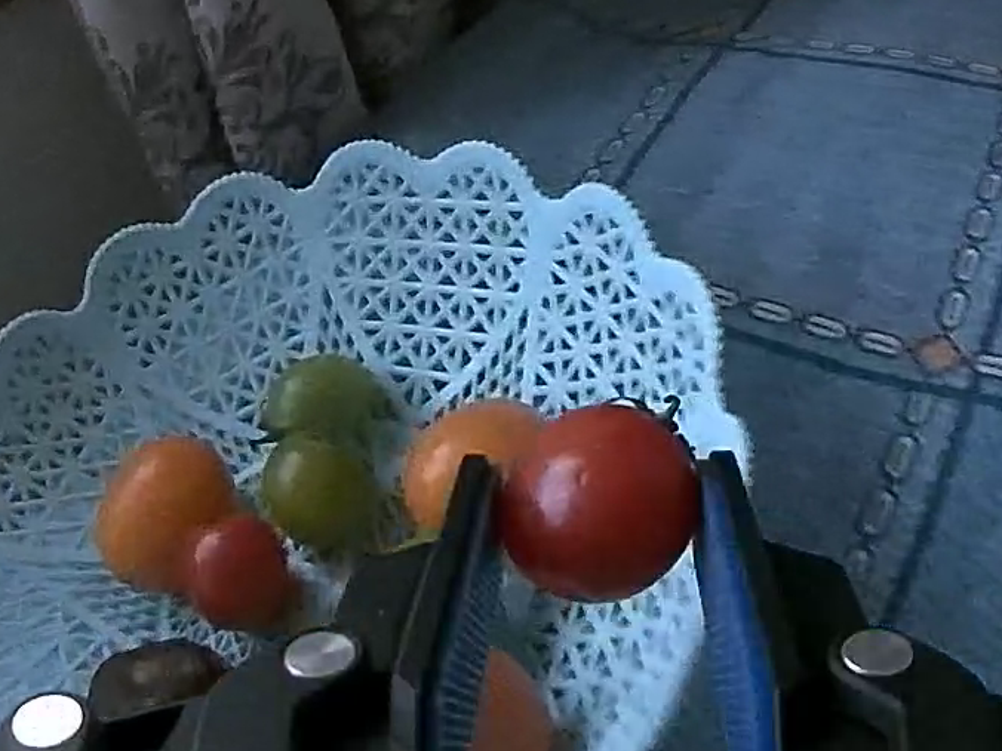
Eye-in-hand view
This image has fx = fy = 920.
Pushing the orange fruit @ (165, 491) to the tomato @ (602, 491) moves it, in depth from the camera, closer
The horizontal direction the tomato @ (602, 491) must move in the image to reach the pale blue lattice basket @ (438, 270) is left.
direction to move the orange fruit @ (165, 491) to reach the pale blue lattice basket @ (438, 270), left or right: right
The tomato @ (602, 491) is the target; the vertical direction the pale blue lattice basket @ (438, 270) needs to travel in the image is down.
Pushing the tomato @ (602, 491) to the pale blue lattice basket @ (438, 270) moves it, in depth from the camera, farther
Sliding the orange fruit @ (165, 491) over to the pale blue lattice basket @ (438, 270) would move it in the image in this vertical direction: up.
